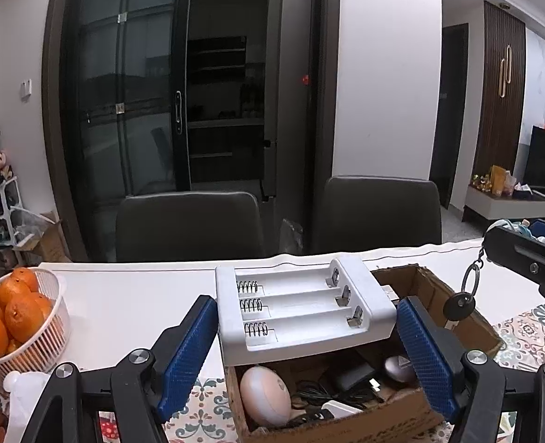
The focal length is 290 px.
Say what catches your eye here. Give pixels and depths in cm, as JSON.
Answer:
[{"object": "white battery charger", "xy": [301, 314], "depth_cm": 11.4}]

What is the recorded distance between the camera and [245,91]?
117.10 inches

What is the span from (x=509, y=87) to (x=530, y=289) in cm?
267.2

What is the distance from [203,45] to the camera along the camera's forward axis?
8.870 feet

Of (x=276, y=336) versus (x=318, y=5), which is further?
(x=318, y=5)

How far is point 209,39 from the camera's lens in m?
2.672

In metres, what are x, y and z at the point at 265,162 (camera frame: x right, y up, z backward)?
(-0.045, 0.327, -1.588)

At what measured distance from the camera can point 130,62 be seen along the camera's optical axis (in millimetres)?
1152

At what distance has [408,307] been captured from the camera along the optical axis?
0.321 ft

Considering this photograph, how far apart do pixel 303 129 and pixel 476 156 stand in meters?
1.878

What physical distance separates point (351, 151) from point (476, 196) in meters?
1.691

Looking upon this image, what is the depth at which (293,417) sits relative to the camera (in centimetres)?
25.9

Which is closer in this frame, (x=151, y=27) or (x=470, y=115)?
(x=151, y=27)

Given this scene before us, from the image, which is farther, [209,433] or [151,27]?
[151,27]

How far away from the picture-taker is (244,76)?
2.901 metres

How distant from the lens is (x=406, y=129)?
1301 mm

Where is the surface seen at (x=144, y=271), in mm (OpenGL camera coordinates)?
(-269, -102, -551)

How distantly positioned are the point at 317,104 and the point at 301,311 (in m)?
1.331
